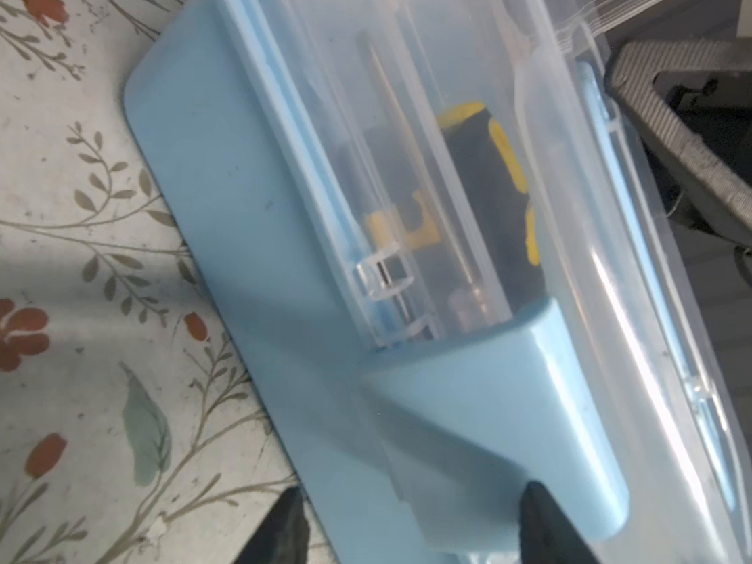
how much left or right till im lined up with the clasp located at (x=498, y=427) right: 0.019 m
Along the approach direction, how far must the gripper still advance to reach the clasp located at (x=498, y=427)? 0.008 m
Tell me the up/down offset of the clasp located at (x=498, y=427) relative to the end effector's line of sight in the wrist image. up: 0.014 m
